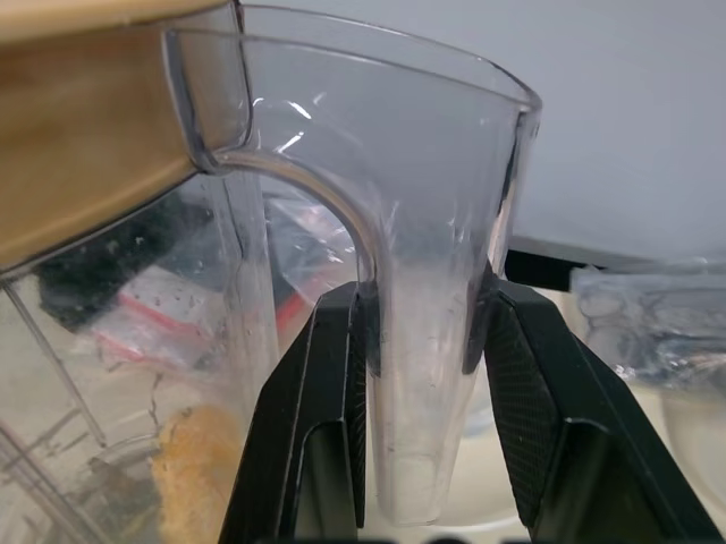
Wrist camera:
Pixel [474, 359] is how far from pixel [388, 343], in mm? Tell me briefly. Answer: Taking depth into account, pixel [388, 343] and pixel [474, 359] are 20 mm apart.
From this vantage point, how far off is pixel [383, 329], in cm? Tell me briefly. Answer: Pixel [383, 329] sits 8.0 cm from the camera.
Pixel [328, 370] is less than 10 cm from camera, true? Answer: Yes
